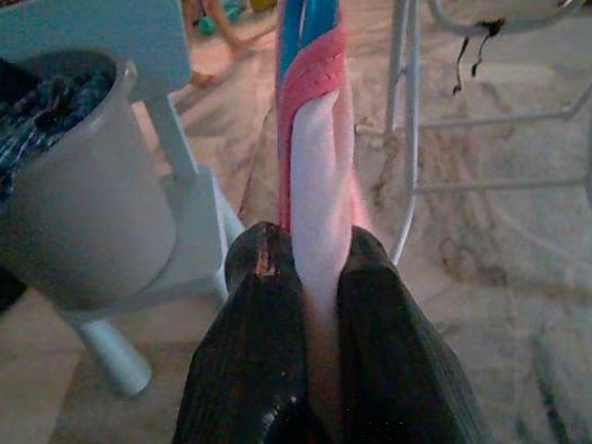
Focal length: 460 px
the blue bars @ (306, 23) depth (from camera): 0.079 meters
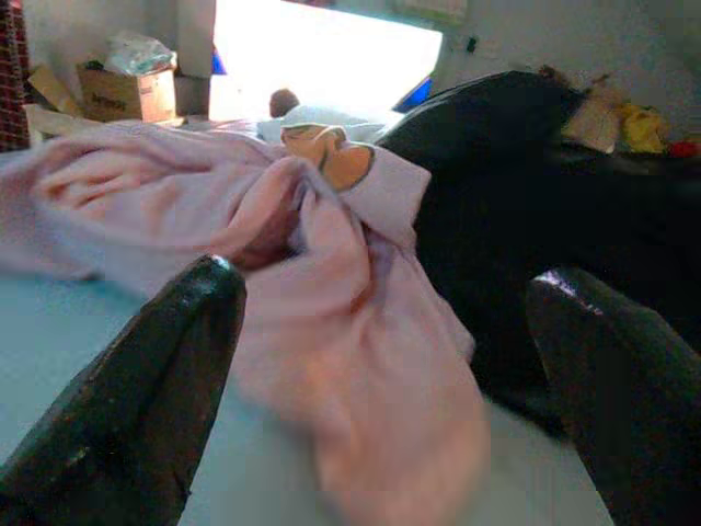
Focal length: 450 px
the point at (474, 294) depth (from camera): 0.184 meters
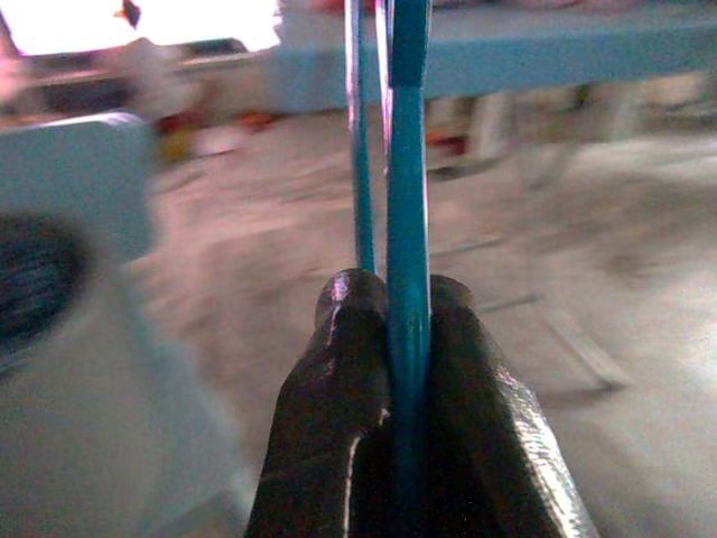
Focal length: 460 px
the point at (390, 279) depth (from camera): 0.071 meters
